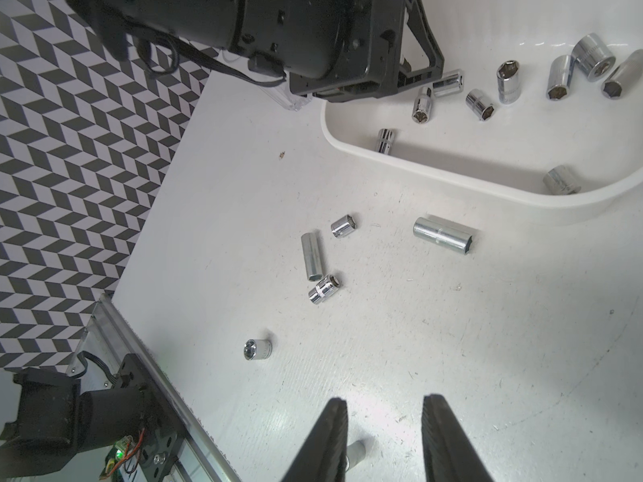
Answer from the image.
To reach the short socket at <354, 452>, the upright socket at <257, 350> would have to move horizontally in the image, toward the right.
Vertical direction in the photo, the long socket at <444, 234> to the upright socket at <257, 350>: down.
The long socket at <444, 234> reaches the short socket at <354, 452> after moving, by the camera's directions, 2.8 in to the left, 6.3 in down and 0.2 in back.
